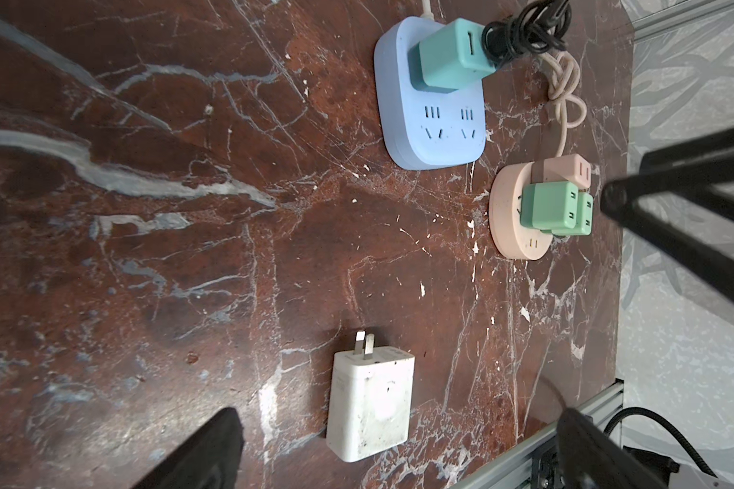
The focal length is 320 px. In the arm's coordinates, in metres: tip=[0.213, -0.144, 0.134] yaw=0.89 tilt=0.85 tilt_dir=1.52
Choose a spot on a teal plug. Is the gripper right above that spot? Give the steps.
Teal plug: pixel (448, 55)
Spot straight below the gripper: (252, 338)
Gap right in the image ≈ 0.090 m
Gap up in the image ≈ 0.159 m
Image right, in the arm's axes = (cos(yaw), sin(yaw)) = (cos(0.89), sin(0.89)) = (0.629, 0.777)
Image up, in the arm's axes = (-sin(yaw), cos(yaw)) = (-0.777, 0.629)
Move = gap right × image right + gap up × image up = 0.090 × (0.629, 0.777) + 0.159 × (-0.777, 0.629) = (-0.067, 0.170) m
Target = tip + move = (0.213, -0.144) + (-0.067, 0.170) = (0.146, 0.026) m
Length of the move = √((-0.067)² + 0.170²) = 0.183 m
Lined up (within 0.02 m)? 0.183 ≥ 0.02, so no
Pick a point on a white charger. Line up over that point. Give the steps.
White charger: pixel (370, 403)
Spot straight below the gripper: (252, 338)
Gap right in the image ≈ 0.061 m
Gap up in the image ≈ -0.044 m
Image right, in the arm's axes = (cos(yaw), sin(yaw)) = (cos(0.89), sin(0.89)) = (0.629, 0.777)
Image up, in the arm's axes = (-sin(yaw), cos(yaw)) = (-0.777, 0.629)
Move = gap right × image right + gap up × image up = 0.061 × (0.629, 0.777) + (-0.044) × (-0.777, 0.629) = (0.073, 0.020) m
Target = tip + move = (0.213, -0.144) + (0.073, 0.020) = (0.286, -0.124) m
Length of the move = √(0.073² + 0.020²) = 0.076 m
Lined up already (within 0.02 m)? 0.076 ≥ 0.02, so no
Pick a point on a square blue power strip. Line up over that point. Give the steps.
Square blue power strip: pixel (431, 124)
Spot straight below the gripper: (252, 338)
Gap right in the image ≈ 0.115 m
Gap up in the image ≈ 0.134 m
Image right, in the arm's axes = (cos(yaw), sin(yaw)) = (cos(0.89), sin(0.89)) = (0.629, 0.777)
Image up, in the arm's axes = (-sin(yaw), cos(yaw)) = (-0.777, 0.629)
Move = gap right × image right + gap up × image up = 0.115 × (0.629, 0.777) + 0.134 × (-0.777, 0.629) = (-0.032, 0.174) m
Target = tip + move = (0.213, -0.144) + (-0.032, 0.174) = (0.181, 0.030) m
Length of the move = √((-0.032)² + 0.174²) = 0.177 m
Lined up already (within 0.02 m)? 0.177 ≥ 0.02, so no
